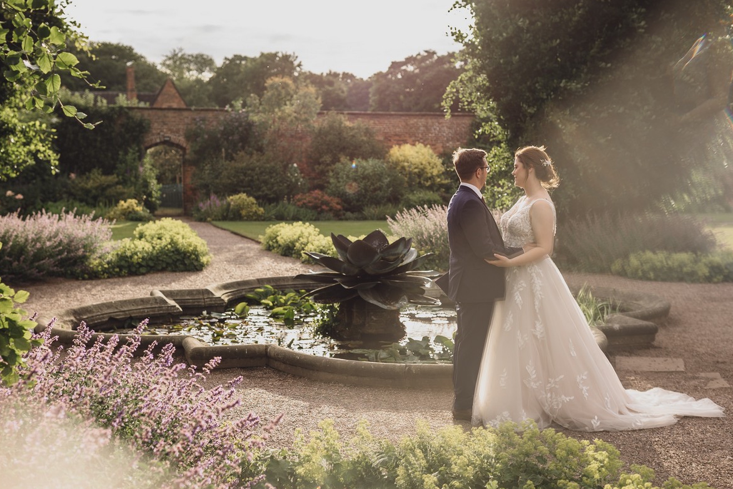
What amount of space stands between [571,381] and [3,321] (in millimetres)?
3429

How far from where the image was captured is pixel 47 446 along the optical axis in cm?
210

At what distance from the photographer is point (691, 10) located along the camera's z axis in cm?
1134

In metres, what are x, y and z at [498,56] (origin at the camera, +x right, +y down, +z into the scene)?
(2.18, -3.10, 11.79)

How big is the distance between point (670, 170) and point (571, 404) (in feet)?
28.7

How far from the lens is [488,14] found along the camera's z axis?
11.9m

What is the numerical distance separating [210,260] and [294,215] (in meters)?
10.4

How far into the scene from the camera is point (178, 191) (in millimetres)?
26551

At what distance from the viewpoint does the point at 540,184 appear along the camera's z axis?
4428 millimetres

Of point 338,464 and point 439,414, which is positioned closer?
point 338,464

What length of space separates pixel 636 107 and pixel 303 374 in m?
8.37

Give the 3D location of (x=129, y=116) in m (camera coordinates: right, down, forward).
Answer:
(-8.23, -4.44, 24.30)

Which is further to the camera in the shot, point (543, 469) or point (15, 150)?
point (15, 150)

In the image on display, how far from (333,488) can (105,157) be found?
22956mm

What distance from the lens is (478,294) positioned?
4329 mm

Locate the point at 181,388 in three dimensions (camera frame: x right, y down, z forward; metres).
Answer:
(-0.92, 0.71, 3.45)

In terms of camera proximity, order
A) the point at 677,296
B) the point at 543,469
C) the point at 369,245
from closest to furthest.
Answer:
the point at 543,469, the point at 369,245, the point at 677,296

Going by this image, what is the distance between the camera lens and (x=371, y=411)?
14.6 ft

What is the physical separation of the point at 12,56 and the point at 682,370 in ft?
17.9

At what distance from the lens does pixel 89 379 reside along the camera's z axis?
9.55 ft

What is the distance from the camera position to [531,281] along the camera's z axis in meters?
4.39

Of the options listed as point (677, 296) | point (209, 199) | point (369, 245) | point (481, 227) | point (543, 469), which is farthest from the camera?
point (209, 199)
